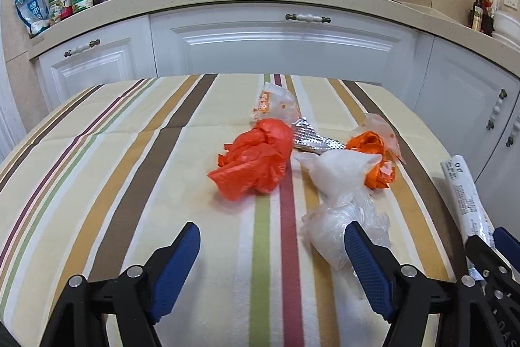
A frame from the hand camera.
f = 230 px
how wide would u say the orange bag at (255,160) is Answer: Approximately 0.052 m
how far away is the striped cloth at (263,327) from the orange bag at (255,160) Answer: Approximately 0.111 m
